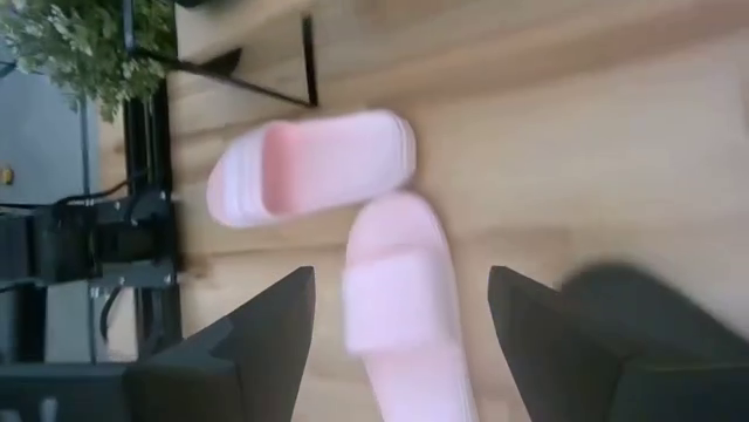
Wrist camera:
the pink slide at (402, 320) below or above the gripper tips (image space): below
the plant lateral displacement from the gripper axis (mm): 249 to the left
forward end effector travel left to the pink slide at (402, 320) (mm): 148
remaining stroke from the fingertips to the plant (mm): 226
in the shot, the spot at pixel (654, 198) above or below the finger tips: above
